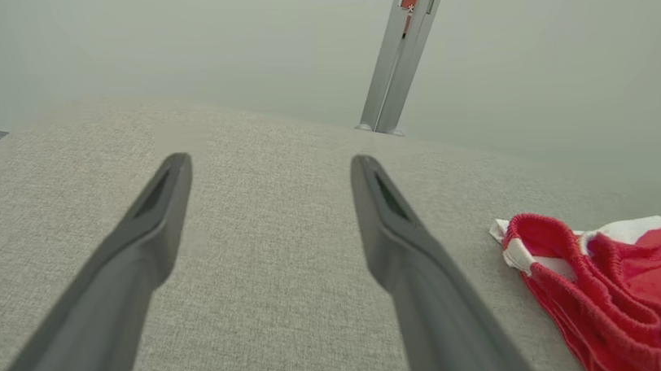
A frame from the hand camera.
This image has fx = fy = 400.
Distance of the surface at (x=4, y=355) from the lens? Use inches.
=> approximately 7.1 in
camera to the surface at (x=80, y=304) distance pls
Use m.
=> approximately 0.058 m
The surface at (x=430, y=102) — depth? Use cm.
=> approximately 78.4 cm
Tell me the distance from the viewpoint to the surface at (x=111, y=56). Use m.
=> approximately 0.693 m
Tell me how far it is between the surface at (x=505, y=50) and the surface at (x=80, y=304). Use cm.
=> approximately 80.0 cm
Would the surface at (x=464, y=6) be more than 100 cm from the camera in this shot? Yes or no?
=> no
